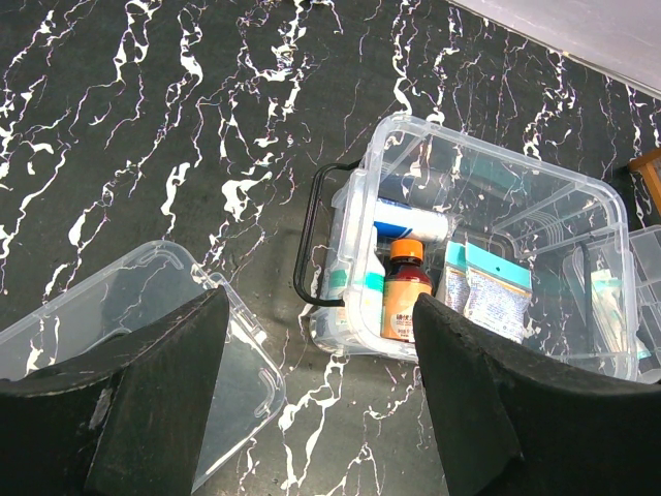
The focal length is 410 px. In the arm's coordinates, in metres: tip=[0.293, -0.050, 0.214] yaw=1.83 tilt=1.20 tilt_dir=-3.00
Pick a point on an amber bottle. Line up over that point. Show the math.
Amber bottle: at (405, 295)
Where the gripper would land: (253, 345)
Offset right in the image ≈ 0.117 m
Offset up in the image ≈ 0.040 m
Image right, in the arm's axes = (cos(yaw), sin(yaw)) = (cos(1.83), sin(1.83)) = (-0.256, 0.967)
Image up, in the arm's axes = (-sin(yaw), cos(yaw)) = (-0.967, -0.256)
Move = offset right × image right + offset up × image up = 0.117 × (-0.256, 0.967) + 0.040 × (-0.967, -0.256) = (-0.069, 0.103) m
Target = tip + move = (0.293, -0.050) + (-0.069, 0.103) = (0.224, 0.053) m
Distance to move = √((-0.069)² + 0.103²) = 0.124 m
Lined up before moving (within 0.02 m)? 0.124 ≥ 0.02, so no
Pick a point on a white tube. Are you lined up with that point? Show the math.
White tube: at (413, 219)
Where the gripper would land: (253, 345)
Offset right in the image ≈ 0.133 m
Offset up in the image ≈ 0.112 m
Image right, in the arm's axes = (cos(yaw), sin(yaw)) = (cos(1.83), sin(1.83)) = (-0.256, 0.967)
Image up, in the arm's axes = (-sin(yaw), cos(yaw)) = (-0.967, -0.256)
Move = offset right × image right + offset up × image up = 0.133 × (-0.256, 0.967) + 0.112 × (-0.967, -0.256) = (-0.142, 0.100) m
Target = tip + move = (0.293, -0.050) + (-0.142, 0.100) = (0.151, 0.050) m
Distance to move = √((-0.142)² + 0.100²) = 0.174 m
Lined up (within 0.02 m)? 0.174 ≥ 0.02, so no
